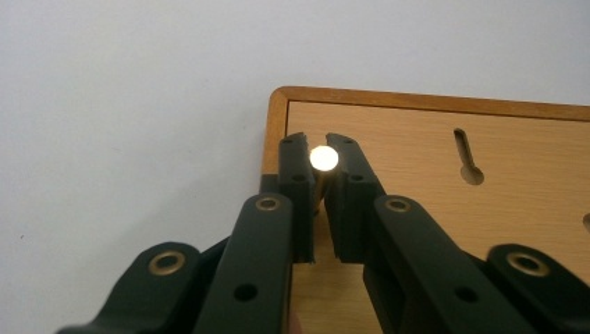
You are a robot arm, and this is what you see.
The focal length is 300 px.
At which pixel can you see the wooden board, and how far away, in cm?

[445, 209], 12.5 centimeters

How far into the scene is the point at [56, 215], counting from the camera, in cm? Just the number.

12.7

